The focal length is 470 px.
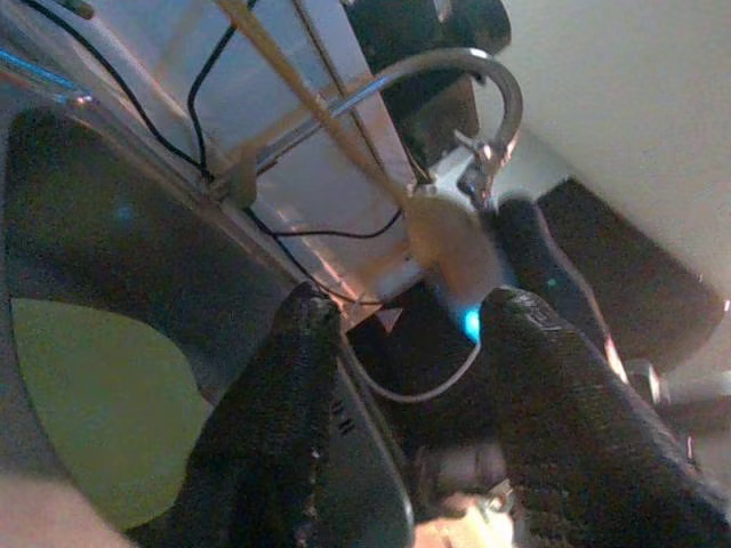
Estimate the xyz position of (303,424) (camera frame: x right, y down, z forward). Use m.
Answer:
(-0.009, 0.021, 0.064)

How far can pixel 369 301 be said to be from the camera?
0.752 meters

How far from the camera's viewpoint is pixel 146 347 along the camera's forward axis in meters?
0.429

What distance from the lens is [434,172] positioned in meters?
0.742

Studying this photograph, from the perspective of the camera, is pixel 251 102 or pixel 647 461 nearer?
pixel 647 461

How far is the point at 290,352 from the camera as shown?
0.246 ft

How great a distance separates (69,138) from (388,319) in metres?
0.480

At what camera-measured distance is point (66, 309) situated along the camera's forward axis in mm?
390

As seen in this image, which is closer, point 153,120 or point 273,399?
point 273,399

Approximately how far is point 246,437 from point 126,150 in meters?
0.405

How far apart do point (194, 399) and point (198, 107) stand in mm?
304

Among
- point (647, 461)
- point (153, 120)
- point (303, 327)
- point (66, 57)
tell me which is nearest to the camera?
point (647, 461)

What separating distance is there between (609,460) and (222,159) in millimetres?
535

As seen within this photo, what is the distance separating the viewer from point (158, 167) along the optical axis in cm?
44.1

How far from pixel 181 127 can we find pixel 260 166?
0.092 m

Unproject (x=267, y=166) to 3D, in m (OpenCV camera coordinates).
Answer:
(-0.112, -0.126, 0.527)

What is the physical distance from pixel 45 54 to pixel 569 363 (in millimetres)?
431

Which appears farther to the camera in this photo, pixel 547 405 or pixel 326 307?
pixel 326 307

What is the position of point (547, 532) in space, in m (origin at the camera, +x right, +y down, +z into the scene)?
(0.026, 0.037, 0.065)

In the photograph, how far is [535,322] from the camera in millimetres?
83

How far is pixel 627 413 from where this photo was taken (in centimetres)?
6.1

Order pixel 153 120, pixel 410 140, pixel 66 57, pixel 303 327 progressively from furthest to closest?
pixel 410 140 > pixel 153 120 > pixel 66 57 > pixel 303 327

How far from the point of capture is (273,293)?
0.595 meters
